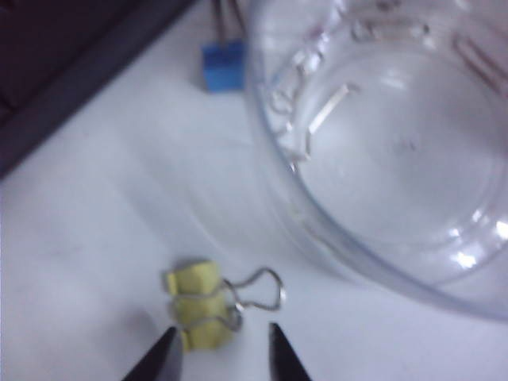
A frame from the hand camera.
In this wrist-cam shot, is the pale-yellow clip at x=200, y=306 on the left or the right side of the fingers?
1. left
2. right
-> 1
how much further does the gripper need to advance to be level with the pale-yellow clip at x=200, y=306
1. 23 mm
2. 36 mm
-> 1
